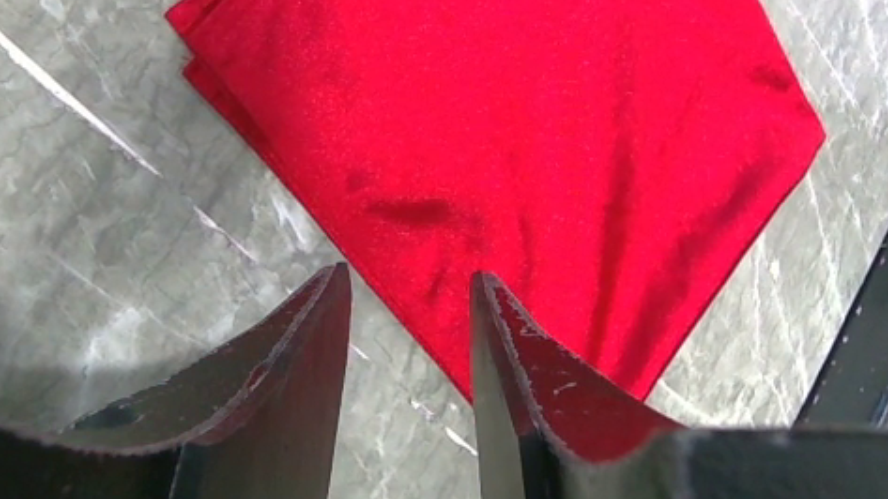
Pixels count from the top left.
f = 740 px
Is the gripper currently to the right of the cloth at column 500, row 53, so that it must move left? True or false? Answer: False
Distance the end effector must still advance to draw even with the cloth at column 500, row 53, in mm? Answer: 141 millimetres
